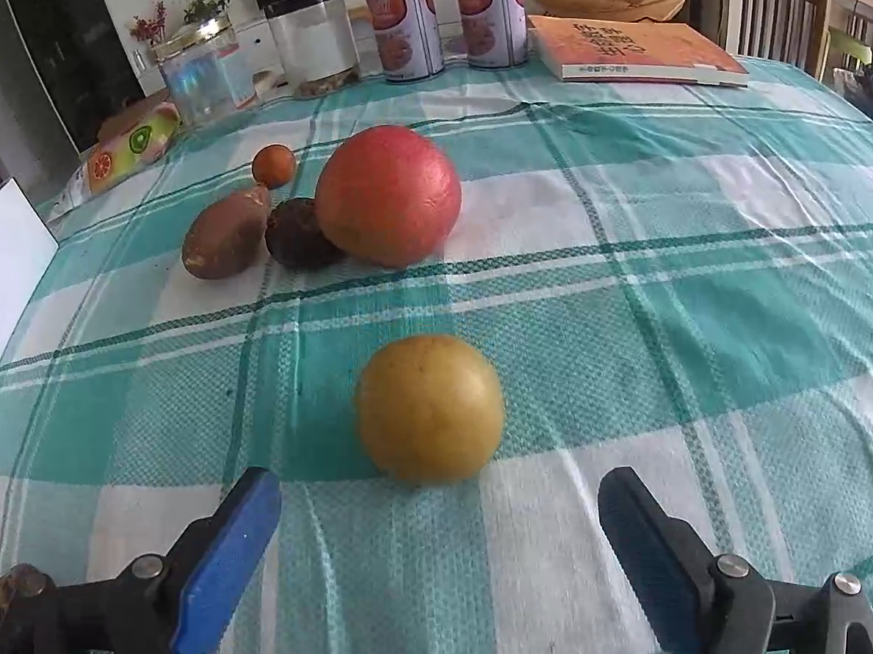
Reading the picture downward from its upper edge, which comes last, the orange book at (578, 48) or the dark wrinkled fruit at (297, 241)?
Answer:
the dark wrinkled fruit
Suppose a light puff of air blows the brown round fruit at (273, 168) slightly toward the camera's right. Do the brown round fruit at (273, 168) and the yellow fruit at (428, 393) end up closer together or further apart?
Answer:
closer together
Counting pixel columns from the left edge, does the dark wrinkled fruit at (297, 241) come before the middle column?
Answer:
yes
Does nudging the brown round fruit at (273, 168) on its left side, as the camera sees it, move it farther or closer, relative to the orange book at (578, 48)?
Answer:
closer
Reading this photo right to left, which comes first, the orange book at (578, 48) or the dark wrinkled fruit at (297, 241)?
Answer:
the orange book
